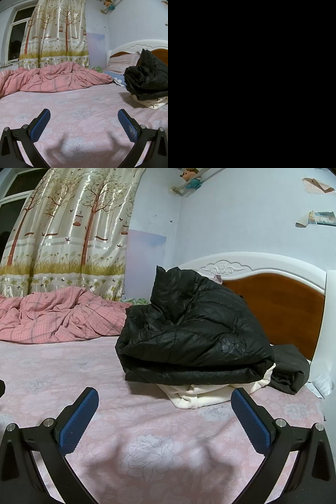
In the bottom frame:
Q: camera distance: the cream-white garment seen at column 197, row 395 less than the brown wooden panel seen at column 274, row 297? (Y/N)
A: Y.
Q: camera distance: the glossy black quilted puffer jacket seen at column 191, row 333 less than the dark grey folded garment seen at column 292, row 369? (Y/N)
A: Y.
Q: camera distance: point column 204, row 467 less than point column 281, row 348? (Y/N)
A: Y.
